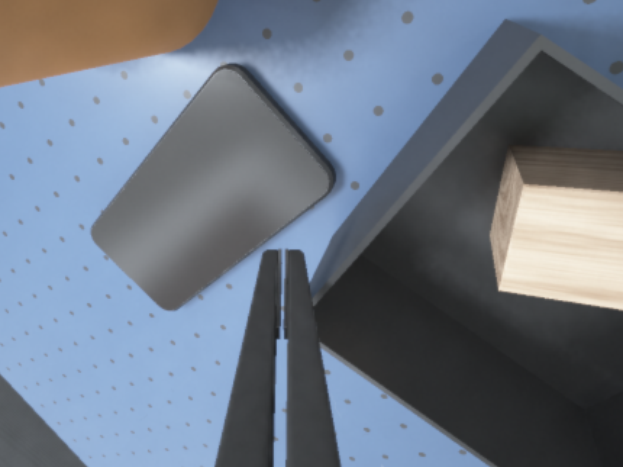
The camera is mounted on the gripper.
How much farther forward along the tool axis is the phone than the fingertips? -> 5.9 cm
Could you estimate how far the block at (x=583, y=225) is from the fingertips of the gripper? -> 9.2 cm
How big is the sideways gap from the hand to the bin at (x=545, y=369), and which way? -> 12.2 cm to the right
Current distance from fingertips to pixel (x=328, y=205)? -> 5.7 cm
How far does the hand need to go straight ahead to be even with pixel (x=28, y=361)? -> 6.6 cm
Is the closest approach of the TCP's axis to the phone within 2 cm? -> no
